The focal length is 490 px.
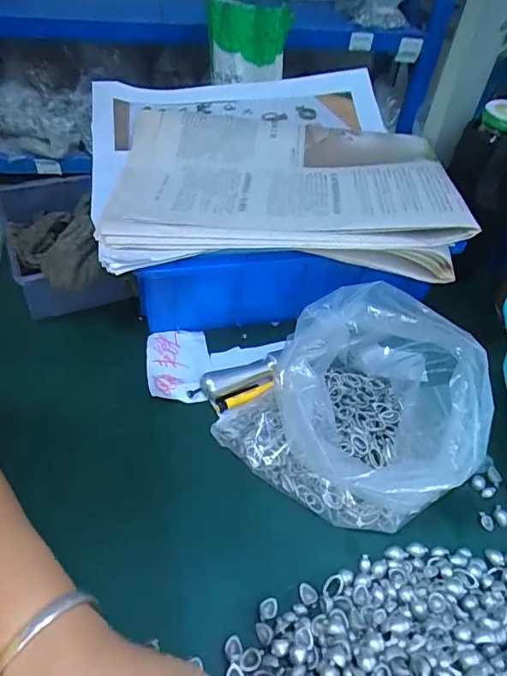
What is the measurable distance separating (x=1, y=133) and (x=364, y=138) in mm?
2306

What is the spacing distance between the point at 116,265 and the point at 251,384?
0.139 metres

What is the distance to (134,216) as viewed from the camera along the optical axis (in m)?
0.380

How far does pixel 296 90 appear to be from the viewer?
50.9cm

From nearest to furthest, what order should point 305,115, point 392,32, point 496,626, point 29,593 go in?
point 29,593
point 496,626
point 305,115
point 392,32

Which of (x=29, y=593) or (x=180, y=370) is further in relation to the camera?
(x=180, y=370)

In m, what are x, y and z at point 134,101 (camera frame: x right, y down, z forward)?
(-0.126, -0.249, 0.515)

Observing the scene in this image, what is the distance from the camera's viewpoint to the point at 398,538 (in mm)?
327

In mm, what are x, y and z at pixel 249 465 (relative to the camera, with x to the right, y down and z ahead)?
(-3, 91, 351)

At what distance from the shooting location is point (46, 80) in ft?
7.449

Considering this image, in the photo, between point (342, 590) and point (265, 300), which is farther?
point (265, 300)

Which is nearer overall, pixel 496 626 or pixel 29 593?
pixel 29 593

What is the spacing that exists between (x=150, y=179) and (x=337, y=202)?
0.531ft

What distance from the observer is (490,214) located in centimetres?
40.8

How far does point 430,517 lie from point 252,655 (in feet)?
0.489

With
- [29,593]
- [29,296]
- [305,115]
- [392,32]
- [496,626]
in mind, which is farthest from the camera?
[392,32]

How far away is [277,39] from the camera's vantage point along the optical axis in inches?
49.68

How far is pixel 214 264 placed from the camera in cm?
37.9

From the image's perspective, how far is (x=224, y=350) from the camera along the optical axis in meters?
0.430

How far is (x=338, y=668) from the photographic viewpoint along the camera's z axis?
258 millimetres

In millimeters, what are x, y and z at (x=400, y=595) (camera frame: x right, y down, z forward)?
(88, 155, 293)

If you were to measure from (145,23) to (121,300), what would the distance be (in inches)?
77.58

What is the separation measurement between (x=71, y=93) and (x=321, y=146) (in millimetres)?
2010
